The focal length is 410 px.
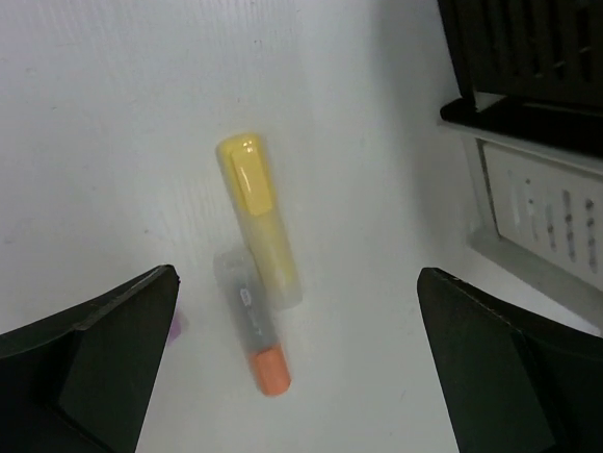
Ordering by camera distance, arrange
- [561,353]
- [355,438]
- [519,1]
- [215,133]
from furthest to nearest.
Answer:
1. [355,438]
2. [215,133]
3. [519,1]
4. [561,353]

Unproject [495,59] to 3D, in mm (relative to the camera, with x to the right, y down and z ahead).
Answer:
(103, -89, 217)

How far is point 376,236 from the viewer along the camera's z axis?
28.9cm

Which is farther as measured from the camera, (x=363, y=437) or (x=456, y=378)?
(x=363, y=437)

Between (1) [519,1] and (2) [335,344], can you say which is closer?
(1) [519,1]

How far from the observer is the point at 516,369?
0.083 m

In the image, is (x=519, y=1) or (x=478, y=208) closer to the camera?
(x=519, y=1)

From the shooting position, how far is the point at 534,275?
27.3 centimetres

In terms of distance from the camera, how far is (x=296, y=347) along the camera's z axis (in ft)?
0.995

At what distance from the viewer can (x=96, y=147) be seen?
0.680ft

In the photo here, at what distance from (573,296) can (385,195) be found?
0.127 meters

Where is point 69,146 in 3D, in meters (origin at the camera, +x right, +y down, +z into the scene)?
(-0.117, -0.040, 0.203)

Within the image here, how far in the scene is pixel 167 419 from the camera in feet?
0.946

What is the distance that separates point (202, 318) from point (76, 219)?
0.098 m

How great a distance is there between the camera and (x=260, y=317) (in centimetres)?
26.8

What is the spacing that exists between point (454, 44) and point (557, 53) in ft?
0.254

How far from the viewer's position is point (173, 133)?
21.7 centimetres

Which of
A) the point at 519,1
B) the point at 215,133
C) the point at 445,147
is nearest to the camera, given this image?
the point at 519,1

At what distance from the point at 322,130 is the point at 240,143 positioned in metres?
0.053

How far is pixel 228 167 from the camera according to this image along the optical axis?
22.5 cm

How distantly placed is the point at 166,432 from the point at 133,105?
227mm

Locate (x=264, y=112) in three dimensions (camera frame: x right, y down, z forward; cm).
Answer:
(-2.1, -6.4, 23.0)

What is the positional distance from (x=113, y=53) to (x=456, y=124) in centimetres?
20.1
